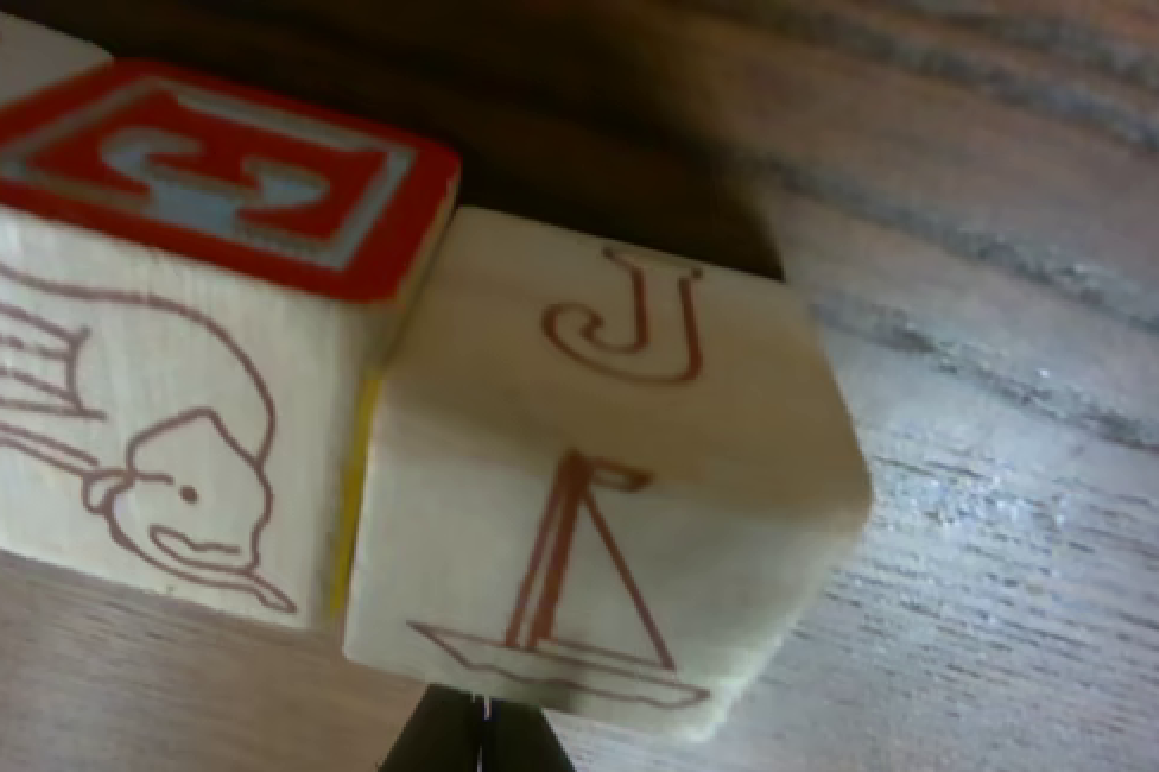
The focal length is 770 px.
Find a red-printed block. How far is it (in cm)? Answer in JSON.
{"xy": [157, 155], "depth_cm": 5.1}
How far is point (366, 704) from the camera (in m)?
0.118
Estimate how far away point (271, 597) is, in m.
0.057
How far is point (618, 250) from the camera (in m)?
0.063
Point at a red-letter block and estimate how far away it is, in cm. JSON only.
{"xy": [167, 226], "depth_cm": 4.4}
